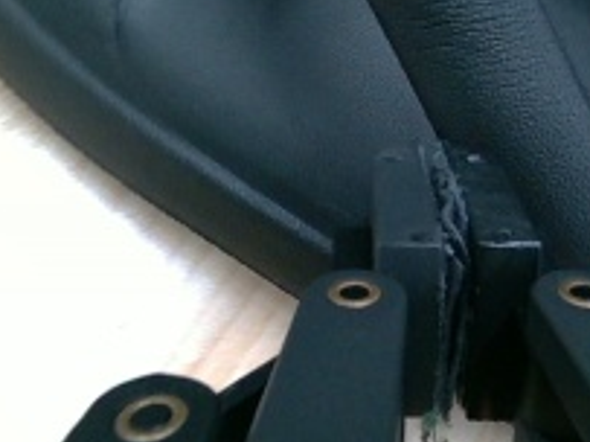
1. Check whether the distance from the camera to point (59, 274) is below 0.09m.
no
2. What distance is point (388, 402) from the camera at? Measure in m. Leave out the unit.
0.058
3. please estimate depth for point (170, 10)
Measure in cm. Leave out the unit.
12.4
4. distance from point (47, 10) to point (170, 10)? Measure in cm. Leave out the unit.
2.3
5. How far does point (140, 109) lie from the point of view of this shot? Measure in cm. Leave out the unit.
10.7
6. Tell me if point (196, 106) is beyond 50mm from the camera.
yes
